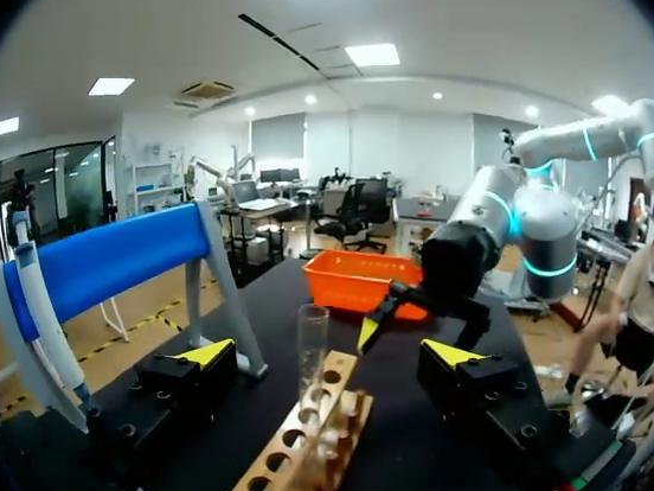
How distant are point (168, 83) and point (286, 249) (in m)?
3.115

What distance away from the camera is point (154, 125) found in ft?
11.671

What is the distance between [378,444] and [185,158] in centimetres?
548.0

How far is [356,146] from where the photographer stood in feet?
16.418

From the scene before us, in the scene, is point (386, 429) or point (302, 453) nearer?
point (302, 453)

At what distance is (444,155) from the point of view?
4.458 m

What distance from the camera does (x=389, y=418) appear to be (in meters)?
0.275

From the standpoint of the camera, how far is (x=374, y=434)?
0.250 meters

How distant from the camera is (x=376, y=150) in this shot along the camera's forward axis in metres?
4.874

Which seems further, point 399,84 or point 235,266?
point 399,84

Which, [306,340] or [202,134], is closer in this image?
[306,340]

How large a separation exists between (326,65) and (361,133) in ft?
7.094

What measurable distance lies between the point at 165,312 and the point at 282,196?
3.945 m

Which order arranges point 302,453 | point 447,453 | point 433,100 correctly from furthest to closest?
1. point 433,100
2. point 447,453
3. point 302,453

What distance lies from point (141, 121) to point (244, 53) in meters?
2.616

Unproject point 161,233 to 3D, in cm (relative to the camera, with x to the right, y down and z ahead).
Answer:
(-18.6, -1.5, 24.0)

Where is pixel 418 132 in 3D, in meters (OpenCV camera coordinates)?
(1.849, -2.296, 4.493)

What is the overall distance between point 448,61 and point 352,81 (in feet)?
4.960

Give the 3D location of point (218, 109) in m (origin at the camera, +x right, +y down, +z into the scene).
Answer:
(-2.102, -2.658, 4.068)

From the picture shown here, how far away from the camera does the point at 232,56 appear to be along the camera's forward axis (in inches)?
89.46

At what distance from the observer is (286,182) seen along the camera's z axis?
5709mm

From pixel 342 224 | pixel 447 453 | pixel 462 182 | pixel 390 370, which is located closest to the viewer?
pixel 447 453

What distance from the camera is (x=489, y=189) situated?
32.0 centimetres
